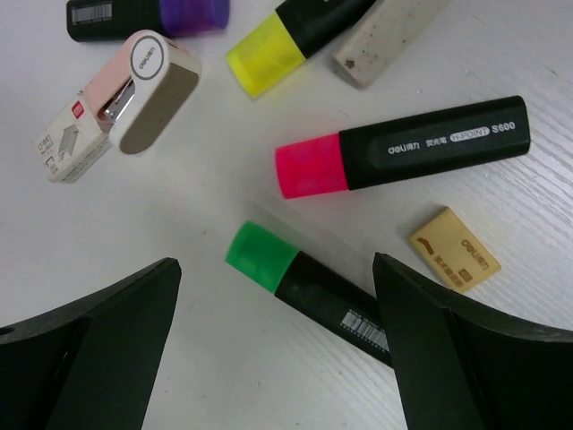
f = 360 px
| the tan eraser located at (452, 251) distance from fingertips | 0.074 meters |
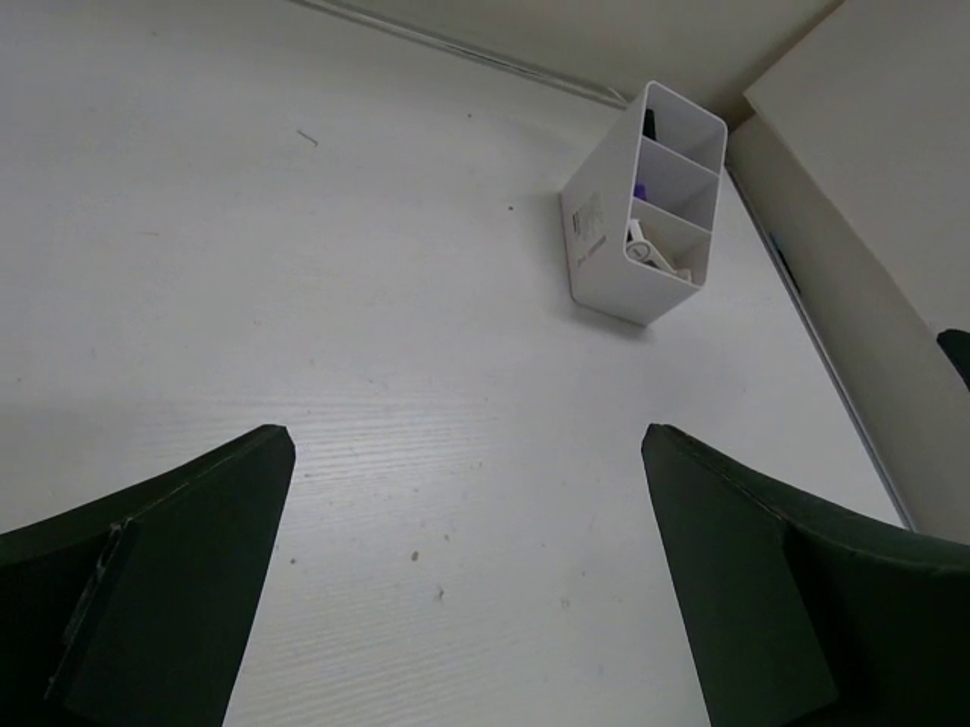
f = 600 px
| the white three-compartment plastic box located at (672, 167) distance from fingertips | 0.447 meters |
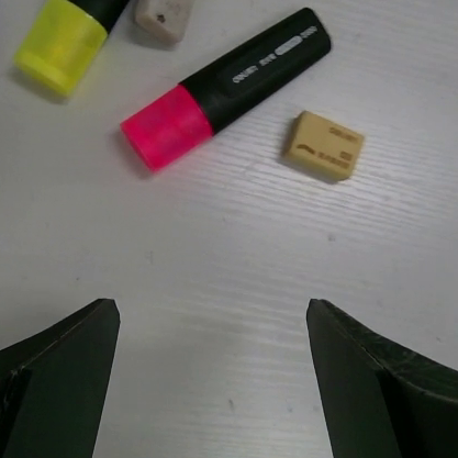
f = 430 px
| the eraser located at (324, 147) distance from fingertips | 0.098 meters |
